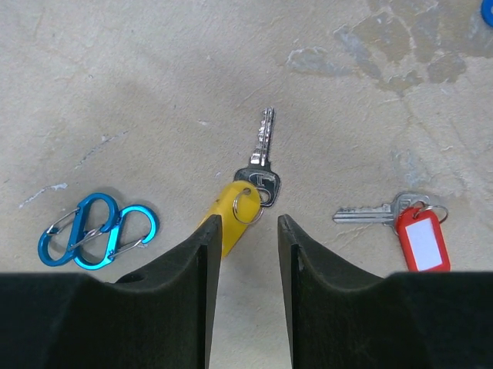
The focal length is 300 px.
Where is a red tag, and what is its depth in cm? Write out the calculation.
Location: (418, 228)
Endpoints: (401, 246), (442, 236)
Size in the image = sqrt((442 - 401)**2 + (246 - 236)**2) = 42 px
Physical size ~ 2.3 cm
Distance from the camera = focal length * physical size / size in the image = 300 * 2.3 / 42 = 16.4 cm
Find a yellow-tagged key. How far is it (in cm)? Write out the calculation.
Location: (240, 196)
Endpoints: (214, 201), (245, 228)
Size in the image = sqrt((245 - 214)**2 + (228 - 201)**2) = 41 px
Physical size ~ 2.2 cm
Distance from the camera = focal length * physical size / size in the image = 300 * 2.2 / 41 = 16.1 cm
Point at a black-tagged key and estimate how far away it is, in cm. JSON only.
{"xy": [257, 173], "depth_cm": 16.3}
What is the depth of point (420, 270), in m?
0.17
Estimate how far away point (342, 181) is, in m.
0.17
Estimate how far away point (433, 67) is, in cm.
15.6
